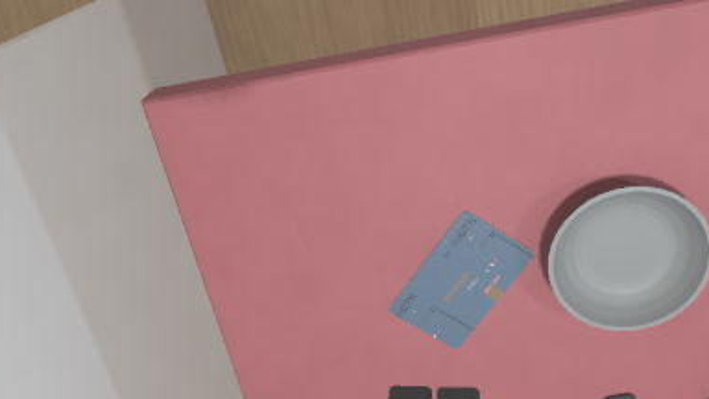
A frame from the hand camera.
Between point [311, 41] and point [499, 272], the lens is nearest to point [499, 272].
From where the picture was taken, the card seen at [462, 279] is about 0.480 m away.
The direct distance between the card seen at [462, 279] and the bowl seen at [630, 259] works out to 0.103 m.
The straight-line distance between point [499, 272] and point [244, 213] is 0.160 m.
